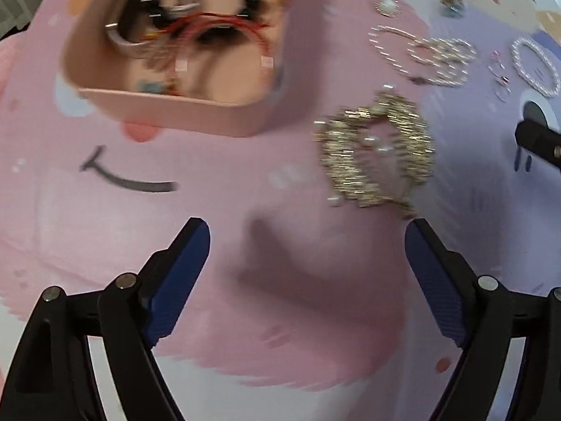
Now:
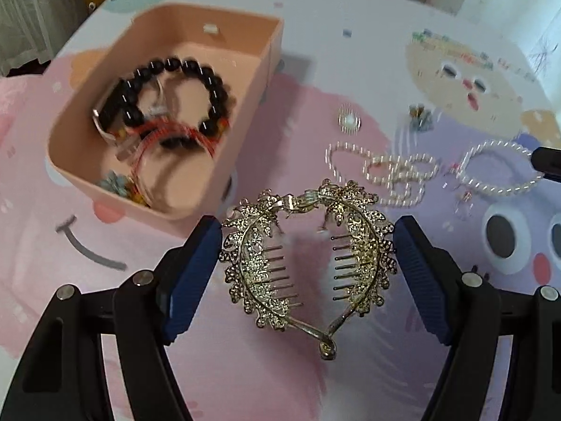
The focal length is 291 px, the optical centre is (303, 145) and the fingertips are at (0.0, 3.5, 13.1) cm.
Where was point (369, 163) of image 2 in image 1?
[413, 44]
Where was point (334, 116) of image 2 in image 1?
[370, 1]
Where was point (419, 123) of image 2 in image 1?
[452, 10]
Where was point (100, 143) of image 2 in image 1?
[120, 58]
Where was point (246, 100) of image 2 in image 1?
out of view
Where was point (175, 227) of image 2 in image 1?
[234, 121]
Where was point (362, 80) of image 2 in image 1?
out of view
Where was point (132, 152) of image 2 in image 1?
[163, 56]
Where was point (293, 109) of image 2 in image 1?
out of view
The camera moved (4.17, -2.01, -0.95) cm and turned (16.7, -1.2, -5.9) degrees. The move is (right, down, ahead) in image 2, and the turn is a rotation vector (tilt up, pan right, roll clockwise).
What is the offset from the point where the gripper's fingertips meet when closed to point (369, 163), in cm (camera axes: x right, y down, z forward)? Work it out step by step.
Same point in image 1: (413, 44)
Lens distortion: too large to triangulate
Depth by eye ≈ 21.7 cm
Right of the camera = (x - centre x) × depth / focal length = (369 - 303) × 21.7 / 291 = 4.9 cm
Down from the camera = (y - centre y) × depth / focal length = (163 - 145) × 21.7 / 291 = 1.3 cm
Offset = (right, down, depth) - fingertips = (4.9, 1.3, 21.7) - (0.0, 3.5, 13.1) = (4.9, -2.2, 8.6) cm
Between the fingers? no
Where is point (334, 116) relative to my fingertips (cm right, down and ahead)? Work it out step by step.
Same point in image 1: (370, 1)
Lens distortion: too large to triangulate
Depth by eye ≈ 23.8 cm
Right of the camera = (x - centre x) × depth / focal length = (334 - 303) × 23.8 / 291 = 2.5 cm
Down from the camera = (y - centre y) × depth / focal length = (116 - 145) × 23.8 / 291 = -2.4 cm
Offset = (right, down, depth) - fingertips = (2.5, -2.4, 23.8) - (0.0, 3.5, 13.1) = (2.5, -5.9, 10.7) cm
Between the fingers? no
